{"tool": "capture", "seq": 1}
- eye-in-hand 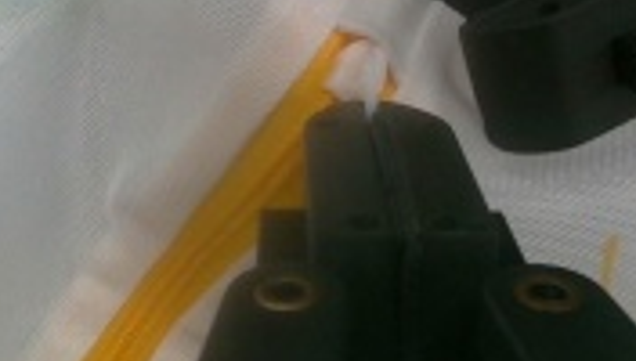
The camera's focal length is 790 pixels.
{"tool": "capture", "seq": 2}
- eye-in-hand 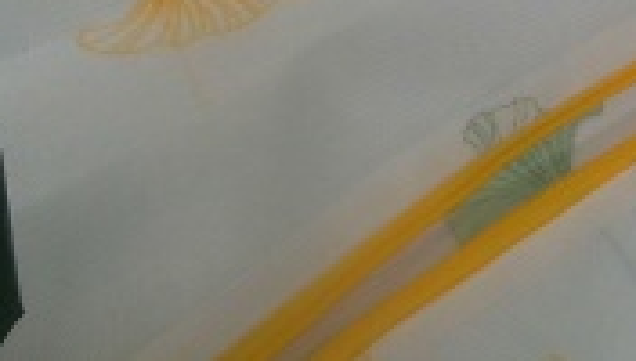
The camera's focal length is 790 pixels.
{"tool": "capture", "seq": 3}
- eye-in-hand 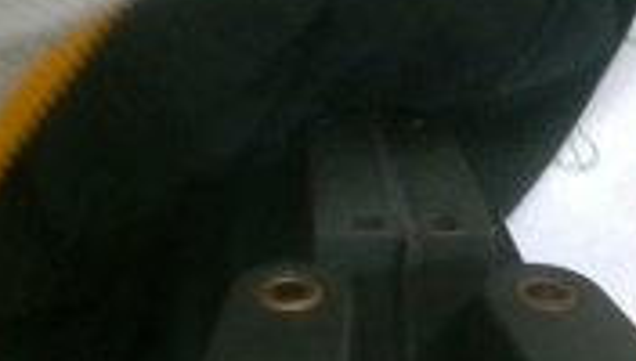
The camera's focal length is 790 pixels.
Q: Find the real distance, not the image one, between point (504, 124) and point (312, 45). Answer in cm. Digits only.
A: 3.5
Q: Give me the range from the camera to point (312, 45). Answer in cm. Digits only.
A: 9.6
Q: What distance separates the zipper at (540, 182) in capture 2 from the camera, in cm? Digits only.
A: 17.5
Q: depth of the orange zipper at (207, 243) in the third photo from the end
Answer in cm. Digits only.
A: 12.5
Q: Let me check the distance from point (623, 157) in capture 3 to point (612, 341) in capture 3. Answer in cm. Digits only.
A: 9.0
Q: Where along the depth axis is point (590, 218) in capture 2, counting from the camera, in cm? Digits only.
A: 17.8
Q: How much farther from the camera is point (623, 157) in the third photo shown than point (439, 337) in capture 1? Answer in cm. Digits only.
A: 6.6
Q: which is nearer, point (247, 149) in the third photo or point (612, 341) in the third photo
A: point (612, 341) in the third photo
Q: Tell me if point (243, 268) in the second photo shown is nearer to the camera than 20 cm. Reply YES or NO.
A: YES.
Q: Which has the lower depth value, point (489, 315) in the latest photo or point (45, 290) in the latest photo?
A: point (489, 315) in the latest photo
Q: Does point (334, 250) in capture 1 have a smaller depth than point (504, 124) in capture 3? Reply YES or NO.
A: YES.
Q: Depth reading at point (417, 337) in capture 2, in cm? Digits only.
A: 15.8
